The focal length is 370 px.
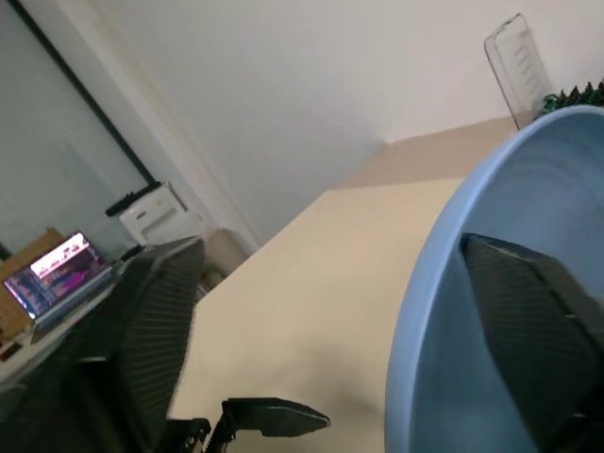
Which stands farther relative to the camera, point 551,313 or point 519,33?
point 519,33

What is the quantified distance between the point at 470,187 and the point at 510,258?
0.081 feet

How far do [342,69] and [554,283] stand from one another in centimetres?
80.7

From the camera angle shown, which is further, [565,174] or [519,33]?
[519,33]

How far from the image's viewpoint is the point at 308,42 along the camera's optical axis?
80.5 cm

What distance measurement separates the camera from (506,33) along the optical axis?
1.713 feet

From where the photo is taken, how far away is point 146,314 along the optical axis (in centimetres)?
6.5

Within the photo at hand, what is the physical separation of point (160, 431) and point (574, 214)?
0.16 metres

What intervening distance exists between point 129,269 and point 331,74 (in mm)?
827

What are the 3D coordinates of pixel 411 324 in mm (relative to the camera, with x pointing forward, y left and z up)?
(82, -25, -21)

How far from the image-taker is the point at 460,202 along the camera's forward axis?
0.10 meters

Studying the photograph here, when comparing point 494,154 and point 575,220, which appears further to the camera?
point 575,220

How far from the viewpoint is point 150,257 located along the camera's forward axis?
7.6 centimetres

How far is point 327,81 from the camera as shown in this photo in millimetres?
835

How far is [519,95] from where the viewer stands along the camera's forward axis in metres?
0.55

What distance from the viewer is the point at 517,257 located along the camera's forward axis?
0.08 metres

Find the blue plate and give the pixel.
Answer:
(451, 349)

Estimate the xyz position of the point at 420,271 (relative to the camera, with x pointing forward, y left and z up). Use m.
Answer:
(0.089, -0.029, -0.010)
